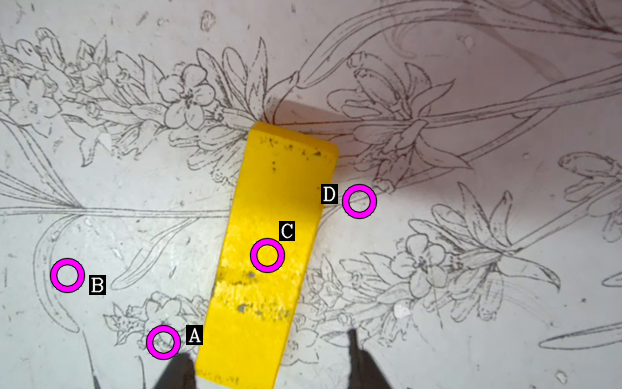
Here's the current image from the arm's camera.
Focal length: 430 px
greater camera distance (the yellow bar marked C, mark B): mark B
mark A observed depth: 7.0 inches
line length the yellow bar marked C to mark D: 1.5 inches
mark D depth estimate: 6.2 inches
